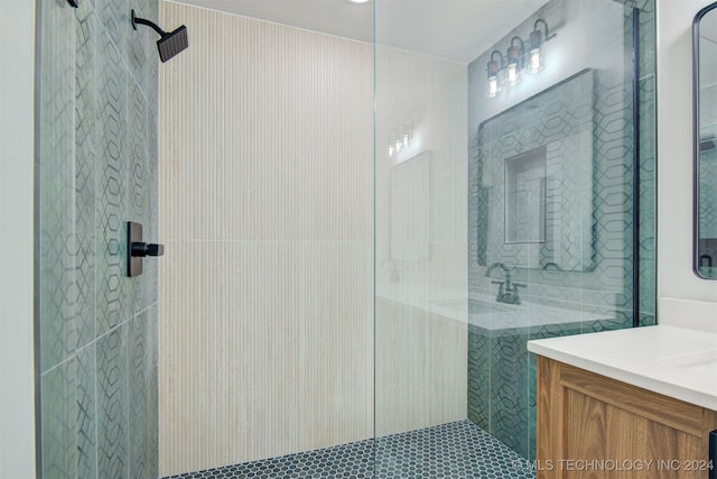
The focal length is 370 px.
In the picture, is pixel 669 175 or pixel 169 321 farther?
pixel 169 321

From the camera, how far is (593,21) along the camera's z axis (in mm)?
1420

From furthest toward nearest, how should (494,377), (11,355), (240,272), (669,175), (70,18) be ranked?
1. (240,272)
2. (494,377)
3. (669,175)
4. (70,18)
5. (11,355)

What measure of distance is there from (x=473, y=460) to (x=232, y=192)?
1.66 metres

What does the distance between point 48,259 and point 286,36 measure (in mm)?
1852

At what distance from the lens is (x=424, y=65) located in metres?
1.40

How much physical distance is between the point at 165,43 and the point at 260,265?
108cm

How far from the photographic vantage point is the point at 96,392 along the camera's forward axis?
0.86 metres

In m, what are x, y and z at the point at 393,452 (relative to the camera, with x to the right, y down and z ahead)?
(0.14, 0.82, 1.42)

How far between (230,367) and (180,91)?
4.68 ft

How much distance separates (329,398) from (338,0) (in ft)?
6.86

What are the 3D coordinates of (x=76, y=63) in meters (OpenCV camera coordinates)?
(-0.55, -0.35, 0.72)

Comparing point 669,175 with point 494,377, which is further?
point 494,377

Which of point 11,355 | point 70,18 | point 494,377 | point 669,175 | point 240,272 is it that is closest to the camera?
point 11,355

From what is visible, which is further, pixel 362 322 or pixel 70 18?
pixel 362 322

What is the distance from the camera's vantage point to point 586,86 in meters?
1.42

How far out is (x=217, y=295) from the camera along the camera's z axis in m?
1.91

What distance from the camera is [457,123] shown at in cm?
145

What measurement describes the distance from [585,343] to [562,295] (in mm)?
425

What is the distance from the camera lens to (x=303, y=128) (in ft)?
6.76

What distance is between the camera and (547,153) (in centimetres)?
144

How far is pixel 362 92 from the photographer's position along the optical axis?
7.13ft

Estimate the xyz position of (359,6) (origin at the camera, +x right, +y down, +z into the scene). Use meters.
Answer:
(0.00, -1.17, 1.85)
